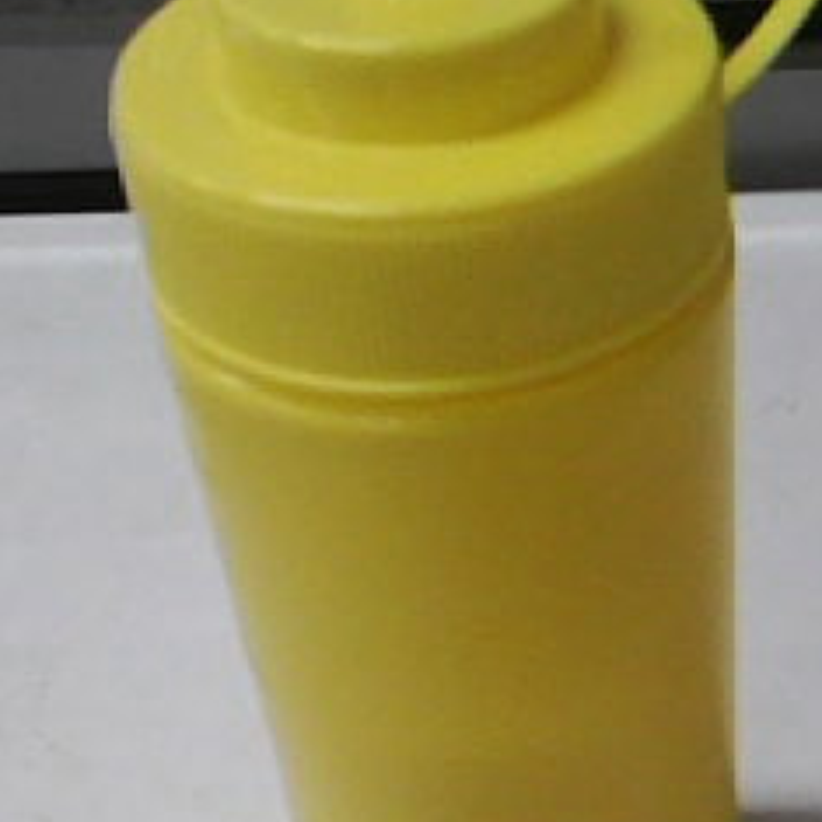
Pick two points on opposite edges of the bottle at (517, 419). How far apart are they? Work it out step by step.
True size ~ 6.1 cm
Opposite edges: (207, 497), (730, 366)
Size in the image = sqrt((730 - 207)**2 + (497 - 366)**2) = 539 px
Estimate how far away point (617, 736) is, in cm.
21.4
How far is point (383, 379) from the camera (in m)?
0.171
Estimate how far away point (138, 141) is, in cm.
17.2
